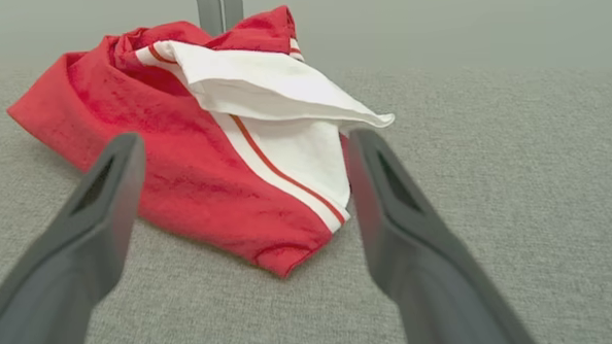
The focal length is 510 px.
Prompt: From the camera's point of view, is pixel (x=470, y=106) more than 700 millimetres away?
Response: No.

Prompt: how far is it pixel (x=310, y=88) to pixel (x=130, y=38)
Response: 117 millimetres.

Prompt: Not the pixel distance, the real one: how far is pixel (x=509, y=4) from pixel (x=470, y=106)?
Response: 435 millimetres.

